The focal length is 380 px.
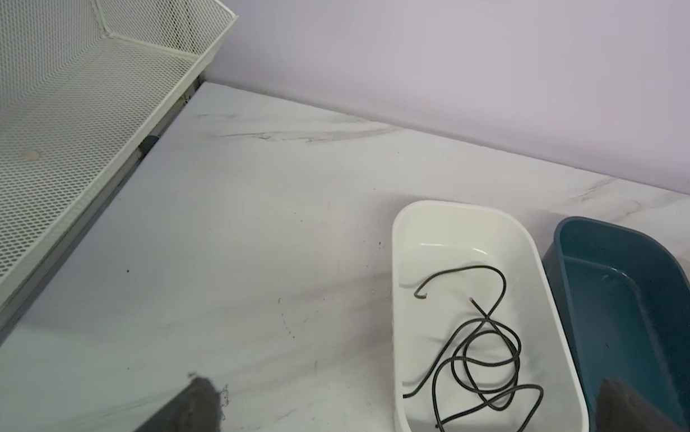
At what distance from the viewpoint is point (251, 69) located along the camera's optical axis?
2.053 ft

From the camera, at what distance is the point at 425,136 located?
23.30 inches

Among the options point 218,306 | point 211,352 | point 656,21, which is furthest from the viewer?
point 656,21

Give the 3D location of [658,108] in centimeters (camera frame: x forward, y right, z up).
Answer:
(50.9, 49.4, 15.8)

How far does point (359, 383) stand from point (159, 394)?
0.164 metres

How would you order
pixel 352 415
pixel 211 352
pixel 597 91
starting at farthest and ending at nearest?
pixel 597 91 > pixel 211 352 > pixel 352 415

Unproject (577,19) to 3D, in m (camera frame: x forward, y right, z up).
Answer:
(0.451, 0.316, 0.250)

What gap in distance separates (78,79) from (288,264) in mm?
250

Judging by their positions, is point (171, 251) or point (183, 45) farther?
point (171, 251)

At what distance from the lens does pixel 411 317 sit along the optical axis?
40.1 centimetres

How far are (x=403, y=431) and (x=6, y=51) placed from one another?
0.397m

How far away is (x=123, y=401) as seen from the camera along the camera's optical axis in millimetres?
351

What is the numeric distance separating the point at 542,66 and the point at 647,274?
30.4cm

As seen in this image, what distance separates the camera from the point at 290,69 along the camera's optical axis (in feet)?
1.995

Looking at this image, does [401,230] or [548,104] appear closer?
[401,230]

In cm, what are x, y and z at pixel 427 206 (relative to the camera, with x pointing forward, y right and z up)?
(41.7, 9.6, 1.1)

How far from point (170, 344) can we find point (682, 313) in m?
0.531

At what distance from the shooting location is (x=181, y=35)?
1.307 ft

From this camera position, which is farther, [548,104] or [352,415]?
[548,104]

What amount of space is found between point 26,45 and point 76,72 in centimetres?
5.0

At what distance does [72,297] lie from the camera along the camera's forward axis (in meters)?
0.401

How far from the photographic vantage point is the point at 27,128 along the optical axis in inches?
13.58

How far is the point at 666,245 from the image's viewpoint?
1.642ft
